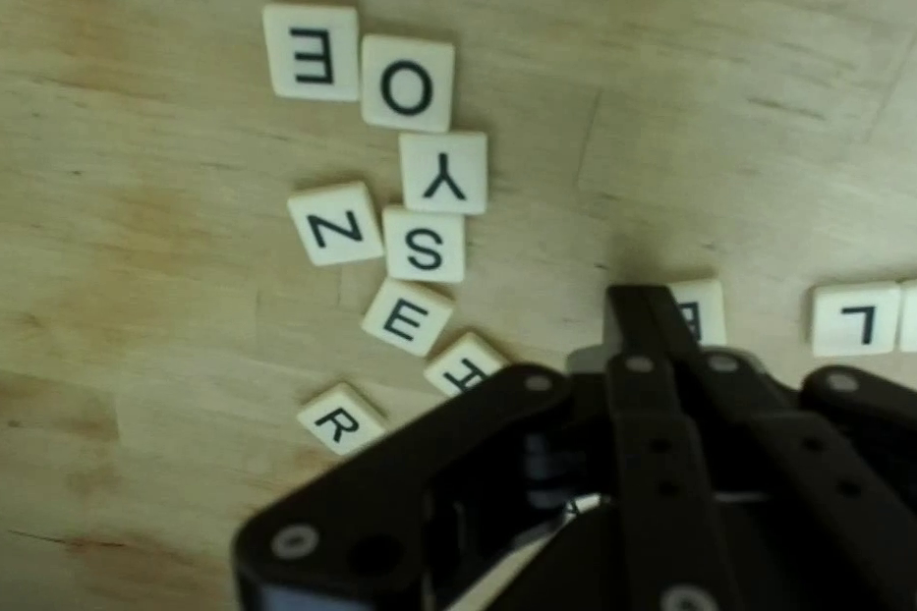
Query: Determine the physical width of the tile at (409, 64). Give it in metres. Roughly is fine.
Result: 0.02 metres
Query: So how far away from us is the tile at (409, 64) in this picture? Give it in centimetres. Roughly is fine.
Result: 14 centimetres
